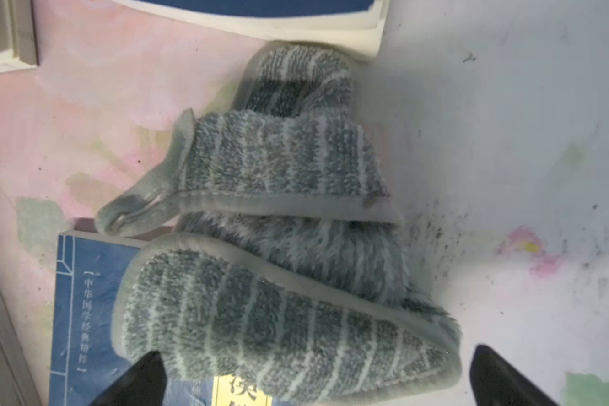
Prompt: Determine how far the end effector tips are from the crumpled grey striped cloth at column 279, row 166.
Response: About 5.8 centimeters straight-line.

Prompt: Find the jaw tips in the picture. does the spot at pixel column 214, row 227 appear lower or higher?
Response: In the picture, the spot at pixel column 214, row 227 appears higher than the jaw tips.

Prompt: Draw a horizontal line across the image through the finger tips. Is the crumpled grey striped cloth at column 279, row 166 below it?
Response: No.

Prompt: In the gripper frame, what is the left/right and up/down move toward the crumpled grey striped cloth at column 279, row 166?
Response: Move 1.0 centimeters to the left and 4.2 centimeters up.

